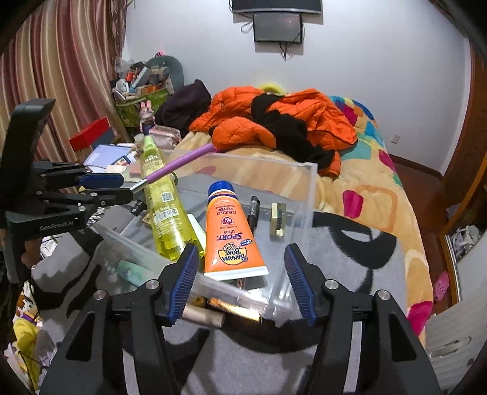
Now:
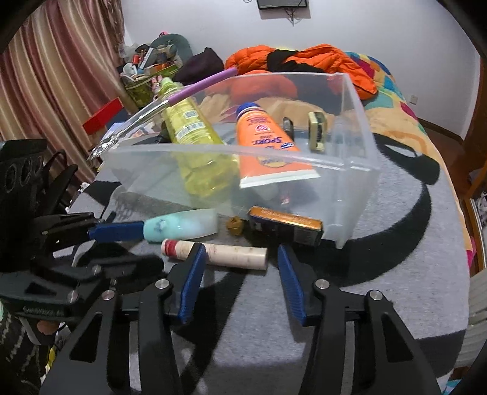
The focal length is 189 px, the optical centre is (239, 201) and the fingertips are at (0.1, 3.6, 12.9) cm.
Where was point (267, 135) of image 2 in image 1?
[230, 230]
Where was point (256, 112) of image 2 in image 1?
[225, 198]
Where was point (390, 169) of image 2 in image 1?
[339, 259]
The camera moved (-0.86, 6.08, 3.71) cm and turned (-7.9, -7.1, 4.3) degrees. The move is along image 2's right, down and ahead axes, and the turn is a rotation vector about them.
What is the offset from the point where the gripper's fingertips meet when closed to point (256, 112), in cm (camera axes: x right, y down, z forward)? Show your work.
Match in image 1: (225, 198)
Lens distortion: too large to triangulate
Estimated depth ~ 18.3 cm
Right of the camera ~ 1.7 cm
Down from the camera ~ -9.4 cm
From the fingertips = (right, down, depth) - fingertips = (1.7, -9.4, 18.3) - (0.1, 3.6, 12.9) = (1.6, -13.0, 5.4) cm
Between the fingers? no
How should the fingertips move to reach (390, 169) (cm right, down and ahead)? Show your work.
Match in image 1: (339, 259)
Lens distortion: too large to triangulate
Estimated depth ~ 13.5 cm
Right of the camera ~ 14.4 cm
Down from the camera ~ -3.1 cm
From the fingertips = (right, down, depth) - fingertips = (14.4, -3.1, 13.5) - (0.1, 3.6, 12.9) = (14.3, -6.7, 0.6) cm
Between the fingers? no
